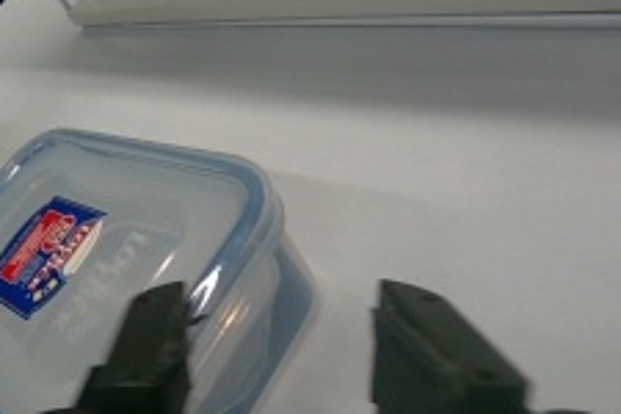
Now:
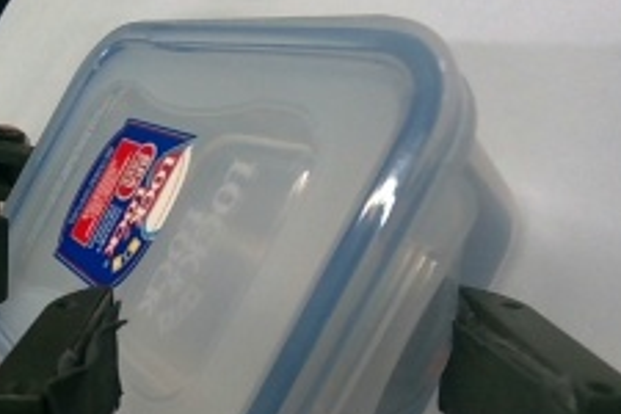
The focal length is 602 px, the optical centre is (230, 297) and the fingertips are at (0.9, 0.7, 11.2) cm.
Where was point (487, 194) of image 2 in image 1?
[292, 269]
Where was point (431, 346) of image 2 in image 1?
[249, 370]
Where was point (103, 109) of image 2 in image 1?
[34, 186]
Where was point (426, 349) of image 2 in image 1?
[244, 372]
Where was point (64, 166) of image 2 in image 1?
out of view
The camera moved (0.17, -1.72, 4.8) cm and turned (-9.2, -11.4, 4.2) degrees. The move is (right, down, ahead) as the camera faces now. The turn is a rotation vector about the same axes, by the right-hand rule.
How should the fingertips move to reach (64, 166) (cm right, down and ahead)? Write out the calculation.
Same point in image 1: out of view, so can't triangulate
Depth by eye ≈ 17.4 cm
Right of the camera = (x - centre x) * depth / focal length = (64 - 230) * 17.4 / 602 = -4.8 cm
Down from the camera = (y - centre y) * depth / focal length = (166 - 297) * 17.4 / 602 = -3.8 cm
Offset = (right, down, depth) - fingertips = (-4.8, -3.8, 17.4) - (0.9, 0.7, 11.2) = (-5.7, -4.5, 6.2) cm
Would closing now pinch that exact spot? no
